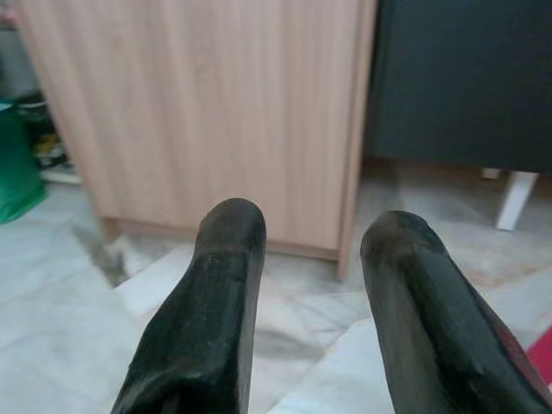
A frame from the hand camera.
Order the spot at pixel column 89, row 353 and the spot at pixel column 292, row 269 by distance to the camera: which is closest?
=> It's the spot at pixel column 89, row 353.
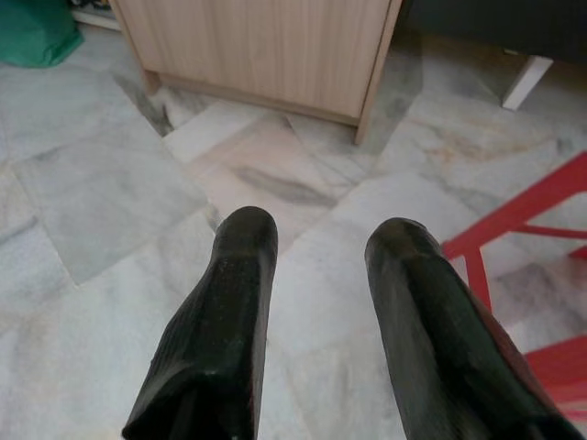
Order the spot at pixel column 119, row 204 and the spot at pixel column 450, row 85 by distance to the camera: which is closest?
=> It's the spot at pixel column 119, row 204.
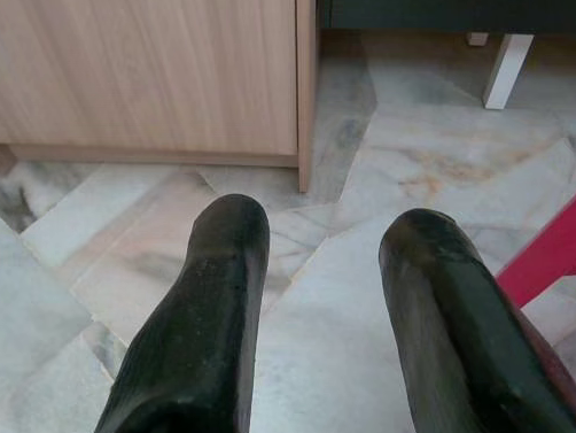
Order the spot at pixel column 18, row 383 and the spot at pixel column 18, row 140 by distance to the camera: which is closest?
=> It's the spot at pixel column 18, row 383.
